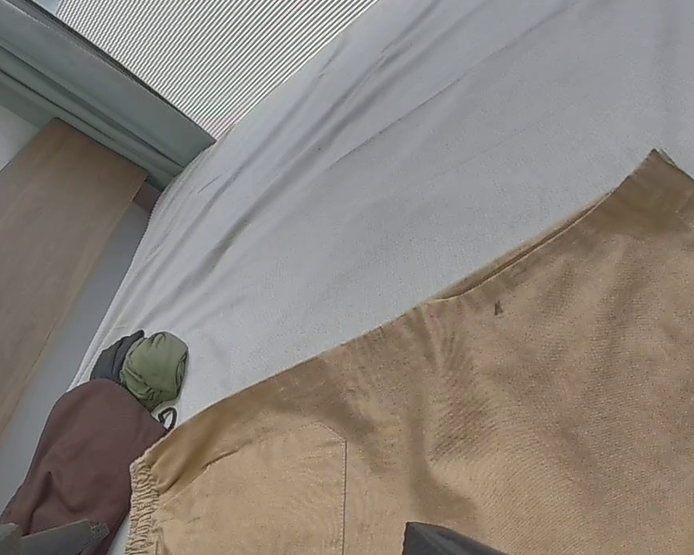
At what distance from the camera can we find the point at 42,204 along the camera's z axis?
96.6cm

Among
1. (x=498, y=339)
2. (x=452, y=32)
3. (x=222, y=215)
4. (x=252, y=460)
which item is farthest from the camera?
(x=222, y=215)

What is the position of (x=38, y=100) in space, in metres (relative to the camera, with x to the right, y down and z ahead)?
(-0.943, -0.613, 1.042)

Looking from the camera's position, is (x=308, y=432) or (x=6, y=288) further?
(x=6, y=288)

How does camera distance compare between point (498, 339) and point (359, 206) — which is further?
point (359, 206)

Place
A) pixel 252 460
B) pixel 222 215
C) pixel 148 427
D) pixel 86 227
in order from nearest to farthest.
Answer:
pixel 252 460
pixel 148 427
pixel 222 215
pixel 86 227

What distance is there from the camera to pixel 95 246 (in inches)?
41.18

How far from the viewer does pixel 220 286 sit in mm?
565

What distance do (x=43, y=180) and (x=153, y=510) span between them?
1135 millimetres

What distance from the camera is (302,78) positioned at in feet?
3.141

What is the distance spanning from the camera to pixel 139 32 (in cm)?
107.9

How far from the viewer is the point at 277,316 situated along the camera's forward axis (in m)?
0.429

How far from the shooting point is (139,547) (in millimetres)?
268

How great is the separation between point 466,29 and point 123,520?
2.434ft

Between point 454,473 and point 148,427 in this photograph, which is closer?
point 454,473

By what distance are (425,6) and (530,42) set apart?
1.205 ft

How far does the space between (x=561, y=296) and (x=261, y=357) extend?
0.276 meters

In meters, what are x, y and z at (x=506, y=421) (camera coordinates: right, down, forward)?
(0.086, 0.072, 0.214)

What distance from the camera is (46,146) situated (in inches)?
41.53

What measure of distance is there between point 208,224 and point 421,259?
52.8cm

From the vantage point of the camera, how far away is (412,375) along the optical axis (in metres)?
0.260

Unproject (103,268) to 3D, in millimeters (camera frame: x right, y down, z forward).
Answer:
(-681, -38, 1042)

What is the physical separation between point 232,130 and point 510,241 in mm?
1059
